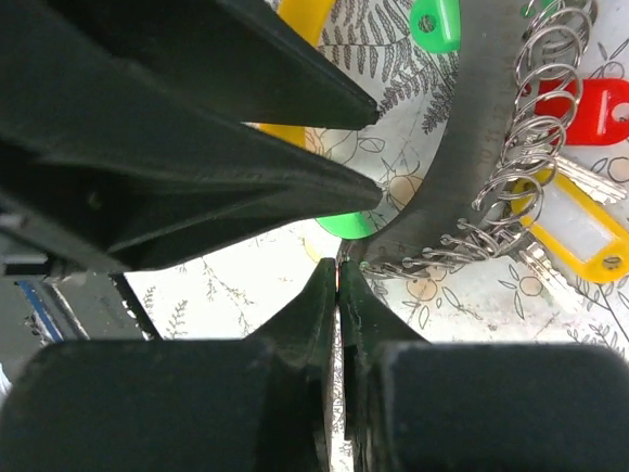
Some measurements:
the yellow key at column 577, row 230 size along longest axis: 4cm
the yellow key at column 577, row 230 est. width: 2cm
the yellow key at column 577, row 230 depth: 15cm
